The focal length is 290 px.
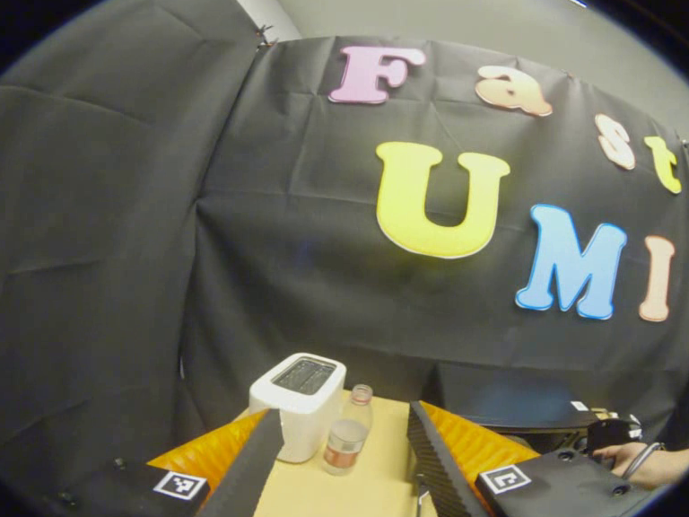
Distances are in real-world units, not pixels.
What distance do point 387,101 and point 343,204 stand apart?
0.411m

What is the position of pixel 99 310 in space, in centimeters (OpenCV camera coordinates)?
(-56.8, 11.9, 47.3)

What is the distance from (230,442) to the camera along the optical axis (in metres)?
0.092

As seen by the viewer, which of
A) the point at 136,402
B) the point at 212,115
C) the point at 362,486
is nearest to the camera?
the point at 362,486

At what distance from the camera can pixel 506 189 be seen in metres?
0.669

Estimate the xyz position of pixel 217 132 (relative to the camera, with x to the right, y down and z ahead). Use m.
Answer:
(-0.394, -0.464, 0.767)

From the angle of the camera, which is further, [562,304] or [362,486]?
[562,304]

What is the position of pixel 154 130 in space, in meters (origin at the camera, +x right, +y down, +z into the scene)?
(-0.480, -0.390, 0.552)

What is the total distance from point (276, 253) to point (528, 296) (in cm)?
70.3

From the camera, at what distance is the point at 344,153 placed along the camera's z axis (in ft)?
2.515

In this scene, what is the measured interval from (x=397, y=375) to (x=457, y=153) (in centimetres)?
72.3

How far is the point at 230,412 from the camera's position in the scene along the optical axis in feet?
2.691

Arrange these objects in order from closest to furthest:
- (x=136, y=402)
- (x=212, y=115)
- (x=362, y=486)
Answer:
(x=362, y=486)
(x=136, y=402)
(x=212, y=115)

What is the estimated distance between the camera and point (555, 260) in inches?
24.67

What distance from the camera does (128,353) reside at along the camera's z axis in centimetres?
55.0

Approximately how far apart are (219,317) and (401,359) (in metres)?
0.549

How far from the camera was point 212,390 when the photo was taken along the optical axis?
0.818 metres

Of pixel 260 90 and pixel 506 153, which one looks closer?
pixel 506 153

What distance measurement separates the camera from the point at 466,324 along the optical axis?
685mm

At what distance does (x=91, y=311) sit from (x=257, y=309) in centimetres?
47.5

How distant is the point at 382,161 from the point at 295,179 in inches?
9.77

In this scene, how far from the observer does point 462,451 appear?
81 millimetres
